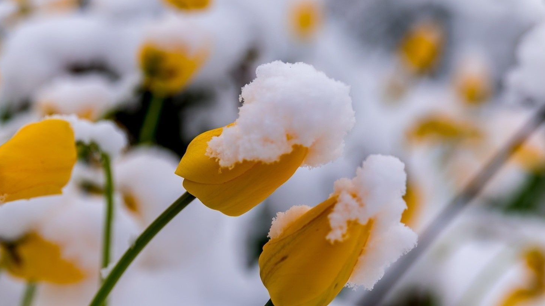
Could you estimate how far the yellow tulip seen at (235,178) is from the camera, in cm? 29.6 cm
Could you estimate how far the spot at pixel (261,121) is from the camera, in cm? 28.4 cm
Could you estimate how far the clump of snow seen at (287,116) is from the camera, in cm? 28.5 cm
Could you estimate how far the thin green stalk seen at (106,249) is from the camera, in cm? 43.1 cm
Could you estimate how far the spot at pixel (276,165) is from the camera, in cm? 28.7 cm
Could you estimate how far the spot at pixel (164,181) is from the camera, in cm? 58.5 cm
